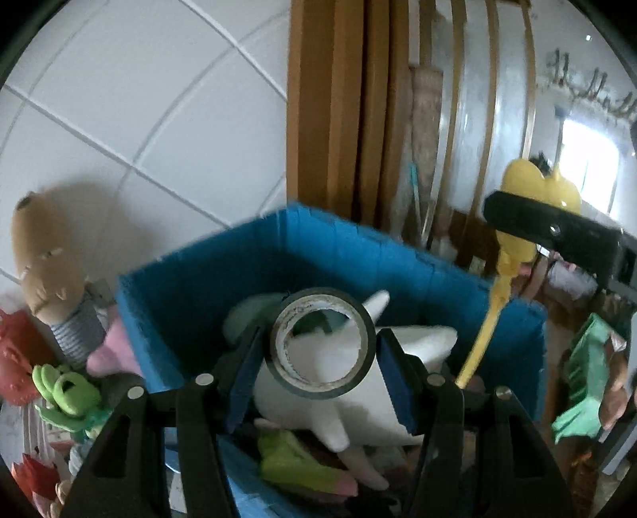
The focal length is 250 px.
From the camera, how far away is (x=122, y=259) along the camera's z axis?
0.501m

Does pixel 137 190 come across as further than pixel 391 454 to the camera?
Yes

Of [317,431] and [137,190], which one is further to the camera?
[137,190]

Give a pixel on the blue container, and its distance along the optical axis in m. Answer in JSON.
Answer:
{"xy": [398, 255], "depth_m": 0.396}

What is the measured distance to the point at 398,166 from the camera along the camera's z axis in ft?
2.953

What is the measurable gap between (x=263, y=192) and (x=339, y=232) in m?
0.380

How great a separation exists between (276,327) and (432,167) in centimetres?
117.6

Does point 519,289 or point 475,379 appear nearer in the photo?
point 475,379

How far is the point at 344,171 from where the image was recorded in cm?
71.6

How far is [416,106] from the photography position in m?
0.847

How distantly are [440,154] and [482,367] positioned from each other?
112.8 centimetres

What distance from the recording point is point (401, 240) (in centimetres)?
117.1

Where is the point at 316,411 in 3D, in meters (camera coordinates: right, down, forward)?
(-0.002, 0.138, 0.212)

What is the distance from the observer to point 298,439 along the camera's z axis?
22.2cm

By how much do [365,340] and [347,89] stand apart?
705 millimetres

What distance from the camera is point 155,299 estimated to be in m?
0.357

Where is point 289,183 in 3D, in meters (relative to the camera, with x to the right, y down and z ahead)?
(-0.085, -0.251, 0.692)

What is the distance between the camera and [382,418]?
0.181 m
